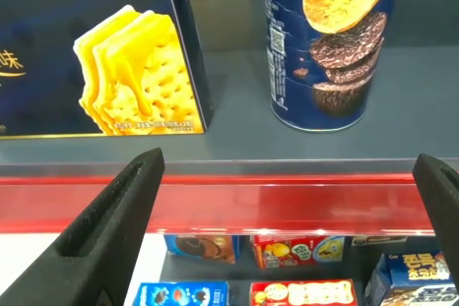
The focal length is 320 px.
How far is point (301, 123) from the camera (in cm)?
20.4
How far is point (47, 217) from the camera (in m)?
0.214
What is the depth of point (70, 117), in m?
0.201
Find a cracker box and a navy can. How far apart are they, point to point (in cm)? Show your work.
Cracker box: pixel (71, 68), depth ≈ 17.7 cm
Navy can: pixel (325, 32), depth ≈ 15.8 cm
Difference across the image ≈ 13.7 cm
Depth difference = 17.7 - 15.8 = 1.9 cm
Straight-line distance = sqrt(difference across the image^2 + depth difference^2) = sqrt(13.7^2 + 1.9^2) = 13.8 cm
